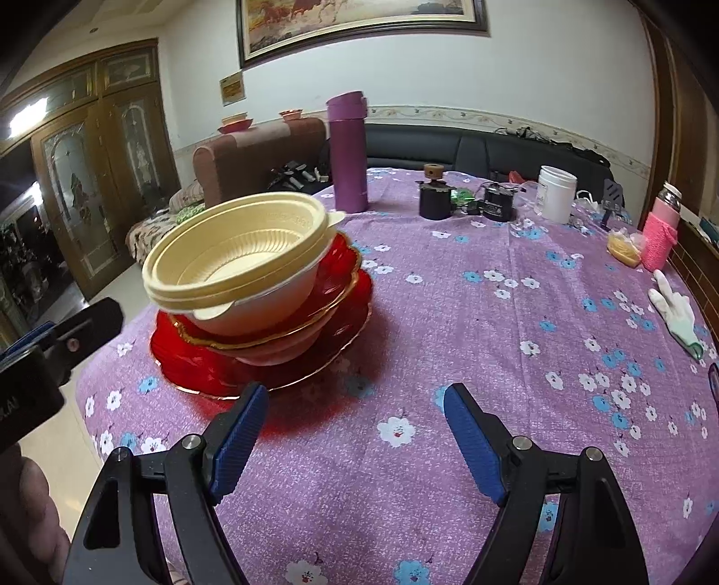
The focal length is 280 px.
Input: Does the point at (x=538, y=363) fall at a range of less than 38 cm from the camera? (Y/N)
Output: Y
Input: Guess how far the point at (x=486, y=468) is from the lens. Use a full sentence.
Output: Measured from the camera, the point at (x=486, y=468) is 6.8 cm away.
Input: Which would the camera see as farther away: the point at (x=381, y=295) or the point at (x=383, y=420)? Use a full sentence.
Output: Checking the point at (x=381, y=295) against the point at (x=383, y=420), the farther from the camera turns out to be the point at (x=381, y=295).
Input: Which lies at a shorter distance from the camera: the point at (x=253, y=180) or the point at (x=121, y=295)? Use a full sentence.
Output: Of the point at (x=253, y=180) and the point at (x=121, y=295), the shallower in depth is the point at (x=253, y=180).
